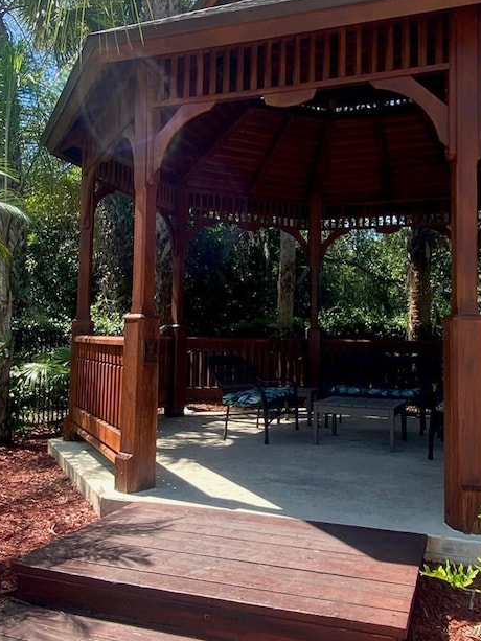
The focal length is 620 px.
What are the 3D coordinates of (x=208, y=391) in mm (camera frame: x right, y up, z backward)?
(-467, -1035, -9131)

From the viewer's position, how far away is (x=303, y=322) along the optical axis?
44.6 ft

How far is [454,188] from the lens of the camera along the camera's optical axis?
3.79 metres

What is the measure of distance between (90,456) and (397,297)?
43.4ft

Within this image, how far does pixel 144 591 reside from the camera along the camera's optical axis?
2.88m

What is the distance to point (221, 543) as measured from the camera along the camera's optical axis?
343 cm

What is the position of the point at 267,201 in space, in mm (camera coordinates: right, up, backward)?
(389, 1745, -9043)

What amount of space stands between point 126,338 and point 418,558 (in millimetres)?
2468

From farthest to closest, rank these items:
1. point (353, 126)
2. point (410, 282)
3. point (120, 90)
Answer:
point (410, 282)
point (353, 126)
point (120, 90)

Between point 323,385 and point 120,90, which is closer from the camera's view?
point 120,90

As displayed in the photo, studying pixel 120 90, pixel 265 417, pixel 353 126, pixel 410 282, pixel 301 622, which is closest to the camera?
pixel 301 622

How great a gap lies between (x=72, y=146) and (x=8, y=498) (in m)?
3.63

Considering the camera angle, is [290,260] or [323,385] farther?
[290,260]

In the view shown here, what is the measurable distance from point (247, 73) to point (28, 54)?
4152 millimetres

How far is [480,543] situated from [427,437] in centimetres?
371

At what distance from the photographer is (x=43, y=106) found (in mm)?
7362

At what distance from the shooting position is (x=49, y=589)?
309 centimetres

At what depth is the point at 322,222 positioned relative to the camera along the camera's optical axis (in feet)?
30.2

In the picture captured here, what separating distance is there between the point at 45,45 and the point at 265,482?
26.4 ft

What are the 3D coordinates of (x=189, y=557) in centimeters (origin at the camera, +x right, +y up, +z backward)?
(-26, -121, -321)

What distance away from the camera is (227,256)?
14.1 metres

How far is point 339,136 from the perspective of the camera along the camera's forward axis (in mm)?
7744

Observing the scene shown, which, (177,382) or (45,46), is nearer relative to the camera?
(177,382)
